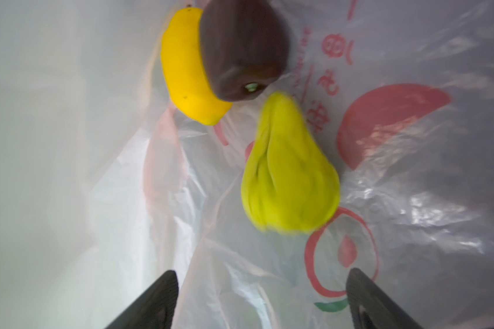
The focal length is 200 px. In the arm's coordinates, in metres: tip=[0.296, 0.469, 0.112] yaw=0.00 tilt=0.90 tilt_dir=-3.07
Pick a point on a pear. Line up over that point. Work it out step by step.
Pear: at (288, 178)
Spot straight below the gripper: (348, 206)
Offset right in the image ≈ -0.020 m
Offset up in the image ≈ 0.029 m
Image right, in the arm's axes = (cos(yaw), sin(yaw)) = (cos(0.00), sin(0.00)) = (1.000, 0.000)
Image up, in the arm's axes = (-sin(yaw), cos(yaw)) = (0.000, 1.000)
Move = offset right · image right + offset up · image up = -0.020 · (1.000, 0.000) + 0.029 · (0.000, 1.000) = (-0.020, 0.029) m
New position = tip + move = (0.296, 0.469) + (-0.020, 0.029) = (0.276, 0.498) m
Length of the move = √((-0.020)² + 0.029²) = 0.035 m
Lined up to begin with (within 0.02 m)? 0.035 ≥ 0.02, so no
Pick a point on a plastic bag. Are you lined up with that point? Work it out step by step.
Plastic bag: at (427, 212)
Spot straight below the gripper: (348, 206)
Offset right in the image ≈ 0.039 m
Offset up in the image ≈ 0.019 m, ignoring height (the point only appears below the landing spot because of the viewpoint)
Image right, in the arm's axes = (cos(yaw), sin(yaw)) = (cos(0.00), sin(0.00)) = (1.000, 0.000)
Image up, in the arm's axes = (-sin(yaw), cos(yaw)) = (0.000, 1.000)
Move = offset right · image right + offset up · image up = 0.039 · (1.000, 0.000) + 0.019 · (0.000, 1.000) = (0.039, 0.019) m
New position = tip + move = (0.296, 0.469) + (0.039, 0.019) = (0.335, 0.488) m
Length of the move = √(0.039² + 0.019²) = 0.043 m
Lined up (within 0.02 m)? 0.043 ≥ 0.02, so no
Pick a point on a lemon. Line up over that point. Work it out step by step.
Lemon: at (184, 76)
Spot straight below the gripper: (348, 206)
Offset right in the image ≈ -0.127 m
Offset up in the image ≈ 0.073 m
Image right, in the arm's axes = (cos(yaw), sin(yaw)) = (cos(0.00), sin(0.00)) = (1.000, 0.000)
Image up, in the arm's axes = (-sin(yaw), cos(yaw)) = (0.000, 1.000)
Move = offset right · image right + offset up · image up = -0.127 · (1.000, 0.000) + 0.073 · (0.000, 1.000) = (-0.127, 0.073) m
New position = tip + move = (0.296, 0.469) + (-0.127, 0.073) = (0.169, 0.542) m
Length of the move = √((-0.127)² + 0.073²) = 0.146 m
Lined up to begin with (within 0.02 m)? 0.146 ≥ 0.02, so no
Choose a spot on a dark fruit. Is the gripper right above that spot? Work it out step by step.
Dark fruit: at (242, 48)
Spot straight below the gripper: (348, 206)
Offset right in the image ≈ -0.067 m
Offset up in the image ≈ 0.091 m
Image right, in the arm's axes = (cos(yaw), sin(yaw)) = (cos(0.00), sin(0.00)) = (1.000, 0.000)
Image up, in the arm's axes = (-sin(yaw), cos(yaw)) = (0.000, 1.000)
Move = offset right · image right + offset up · image up = -0.067 · (1.000, 0.000) + 0.091 · (0.000, 1.000) = (-0.067, 0.091) m
New position = tip + move = (0.296, 0.469) + (-0.067, 0.091) = (0.229, 0.560) m
Length of the move = √((-0.067)² + 0.091²) = 0.113 m
Lined up (within 0.02 m)? 0.113 ≥ 0.02, so no
